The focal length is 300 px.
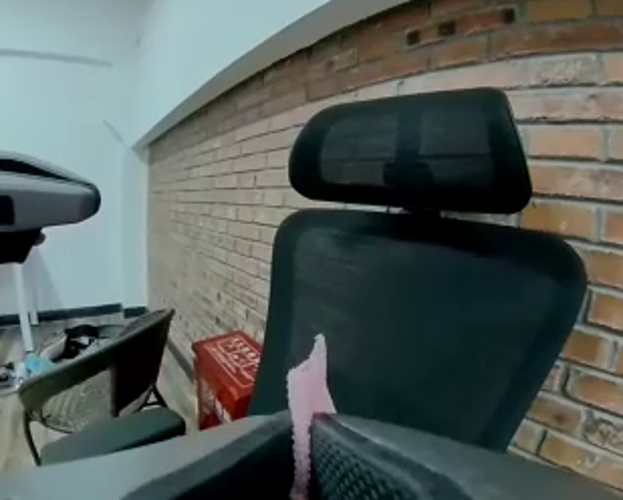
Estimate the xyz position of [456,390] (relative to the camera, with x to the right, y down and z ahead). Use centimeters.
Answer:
(21.6, 20.6, 40.3)

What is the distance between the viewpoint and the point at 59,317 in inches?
83.41

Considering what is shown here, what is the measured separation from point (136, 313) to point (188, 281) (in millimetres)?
1334

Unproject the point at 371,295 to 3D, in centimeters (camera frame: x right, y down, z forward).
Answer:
(10.6, 7.9, 52.2)

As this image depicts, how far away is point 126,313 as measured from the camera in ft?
8.065

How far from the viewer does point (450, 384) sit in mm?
410

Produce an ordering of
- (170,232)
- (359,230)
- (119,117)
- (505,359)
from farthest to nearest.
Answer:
(119,117), (170,232), (359,230), (505,359)

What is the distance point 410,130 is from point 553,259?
0.278 meters

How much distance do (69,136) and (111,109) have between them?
426mm

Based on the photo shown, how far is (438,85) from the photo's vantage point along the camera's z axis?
1.806 feet

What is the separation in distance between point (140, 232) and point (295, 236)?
2337 mm

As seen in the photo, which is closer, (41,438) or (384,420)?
(384,420)

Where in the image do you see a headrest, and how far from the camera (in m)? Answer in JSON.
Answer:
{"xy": [410, 154], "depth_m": 0.433}

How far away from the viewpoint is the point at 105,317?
235.4 cm

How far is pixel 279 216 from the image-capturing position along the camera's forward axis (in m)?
0.957

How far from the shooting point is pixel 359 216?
584 millimetres

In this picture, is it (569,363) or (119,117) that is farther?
(119,117)

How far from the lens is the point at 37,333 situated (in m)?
1.849
